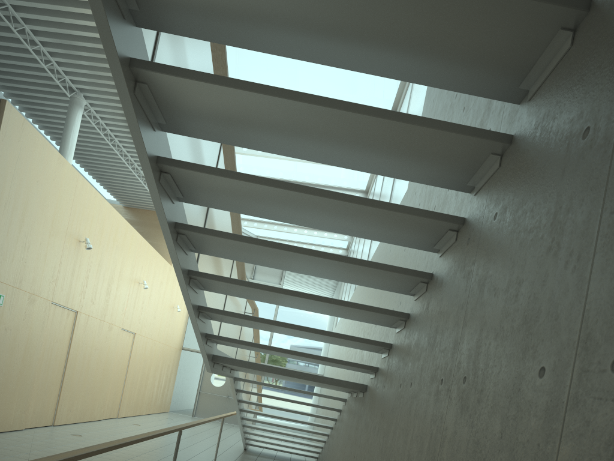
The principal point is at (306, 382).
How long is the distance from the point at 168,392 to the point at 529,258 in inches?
604

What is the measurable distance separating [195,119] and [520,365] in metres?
1.77

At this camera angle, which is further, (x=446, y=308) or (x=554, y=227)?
(x=446, y=308)

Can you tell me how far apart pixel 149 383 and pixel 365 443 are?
10.7 m

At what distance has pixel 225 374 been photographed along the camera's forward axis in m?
5.88

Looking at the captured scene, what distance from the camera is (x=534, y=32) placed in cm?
162

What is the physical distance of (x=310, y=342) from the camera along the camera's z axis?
1674cm

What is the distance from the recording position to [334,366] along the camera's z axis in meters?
4.75

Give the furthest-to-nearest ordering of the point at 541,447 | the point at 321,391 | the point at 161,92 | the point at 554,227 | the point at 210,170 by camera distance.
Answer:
the point at 321,391, the point at 210,170, the point at 161,92, the point at 554,227, the point at 541,447

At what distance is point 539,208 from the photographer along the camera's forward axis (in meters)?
1.58

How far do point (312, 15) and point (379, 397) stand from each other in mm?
2730

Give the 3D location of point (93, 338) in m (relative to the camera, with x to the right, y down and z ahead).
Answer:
(-4.08, -0.86, 9.74)

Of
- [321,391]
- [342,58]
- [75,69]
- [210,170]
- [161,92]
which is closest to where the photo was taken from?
[342,58]

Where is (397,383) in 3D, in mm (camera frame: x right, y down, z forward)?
(598, 5, 3355)

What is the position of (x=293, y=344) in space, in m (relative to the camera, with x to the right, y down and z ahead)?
(-0.44, -1.28, 16.74)

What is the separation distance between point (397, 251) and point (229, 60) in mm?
4859

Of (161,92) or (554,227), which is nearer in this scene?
(554,227)

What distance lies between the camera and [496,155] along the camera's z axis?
207 centimetres

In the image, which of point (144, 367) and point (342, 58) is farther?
point (144, 367)

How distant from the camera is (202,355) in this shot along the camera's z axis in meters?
4.60

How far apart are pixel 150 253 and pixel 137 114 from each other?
34.2 feet

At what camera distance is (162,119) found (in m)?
2.32

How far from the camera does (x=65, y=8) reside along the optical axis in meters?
5.96
